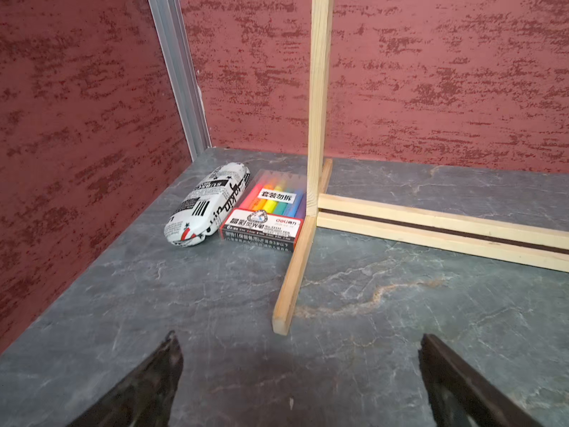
Query: camera-to-spot at pixel 428,305 minus camera-to-spot at pixel 315,385, in m? Leave out the unit.
Result: 0.039
Query: Calculate the distance from the spot at pixel 454,329 to the spot at pixel 315,385. (in m) Leave out the unit.
Result: 0.129
Query: distance from the spot at pixel 116,300 to the spot at pixel 114,322, in m? Leave out the unit.
Result: 0.023
Query: closest to cam between the spot at pixel 116,300 and the spot at pixel 454,329?
Result: spot at pixel 454,329
Query: Depth estimate for the spot at pixel 385,327, please. (in m) Leave out the unit.
Result: 0.204
Query: Give me the range from the camera to the spot at pixel 114,322. (in m) Leave out the unit.
Result: 0.223
Query: What's the length of the vector from the spot at pixel 428,305 to the spot at pixel 385,327, in m? Leave out the unit.
Result: 0.049
